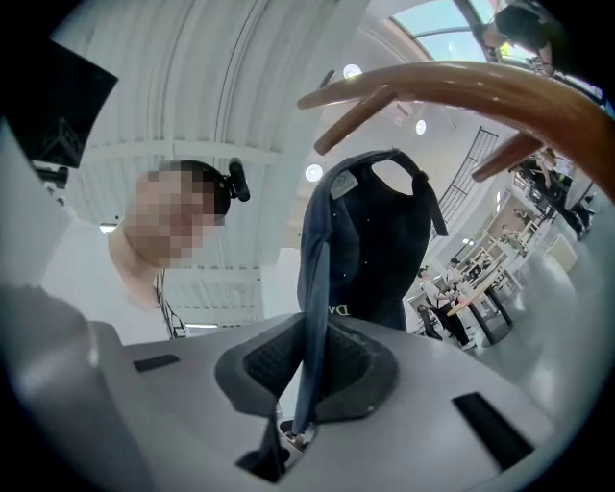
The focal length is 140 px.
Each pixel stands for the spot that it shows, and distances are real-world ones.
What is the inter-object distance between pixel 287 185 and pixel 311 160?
363.6 centimetres

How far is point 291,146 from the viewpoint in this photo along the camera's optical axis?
1262 mm

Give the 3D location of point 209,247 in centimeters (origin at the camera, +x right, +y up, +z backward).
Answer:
(-156.6, -6.8, -204.3)

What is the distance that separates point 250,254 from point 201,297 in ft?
6.500

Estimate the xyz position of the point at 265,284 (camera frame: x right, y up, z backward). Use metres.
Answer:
(-0.612, -0.602, -2.009)

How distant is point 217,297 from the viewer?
10.098ft

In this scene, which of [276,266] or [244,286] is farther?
[244,286]

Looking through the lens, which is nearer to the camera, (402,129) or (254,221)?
(254,221)

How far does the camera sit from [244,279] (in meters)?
2.529

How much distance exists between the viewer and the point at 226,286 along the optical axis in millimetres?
2865

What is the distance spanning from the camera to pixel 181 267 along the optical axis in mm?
2133

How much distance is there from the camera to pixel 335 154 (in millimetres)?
4467

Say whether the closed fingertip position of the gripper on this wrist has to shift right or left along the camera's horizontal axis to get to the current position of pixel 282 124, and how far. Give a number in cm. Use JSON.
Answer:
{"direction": "left", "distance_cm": 24.3}

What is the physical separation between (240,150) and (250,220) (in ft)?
3.221

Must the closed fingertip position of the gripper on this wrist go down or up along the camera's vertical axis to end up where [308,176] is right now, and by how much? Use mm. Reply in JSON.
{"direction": "up", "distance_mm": 2143}

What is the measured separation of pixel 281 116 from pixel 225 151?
646 millimetres

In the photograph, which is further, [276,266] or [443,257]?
[443,257]

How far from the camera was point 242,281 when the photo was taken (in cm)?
250.2

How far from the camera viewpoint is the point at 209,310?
3.370 meters

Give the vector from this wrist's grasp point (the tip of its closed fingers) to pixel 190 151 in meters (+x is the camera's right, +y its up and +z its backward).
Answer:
(-1.081, 0.904, -0.891)

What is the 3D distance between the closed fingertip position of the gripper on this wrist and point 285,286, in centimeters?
221.8

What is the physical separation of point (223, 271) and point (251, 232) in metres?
1.050

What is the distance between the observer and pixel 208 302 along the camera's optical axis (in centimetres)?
309.7

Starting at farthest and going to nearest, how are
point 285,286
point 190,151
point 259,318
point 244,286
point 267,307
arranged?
point 259,318 → point 244,286 → point 285,286 → point 267,307 → point 190,151

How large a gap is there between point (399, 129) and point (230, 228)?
611.8 cm

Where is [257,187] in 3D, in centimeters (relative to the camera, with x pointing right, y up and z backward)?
(-62.4, 67.5, -166.2)

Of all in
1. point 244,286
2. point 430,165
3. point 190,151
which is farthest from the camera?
point 430,165
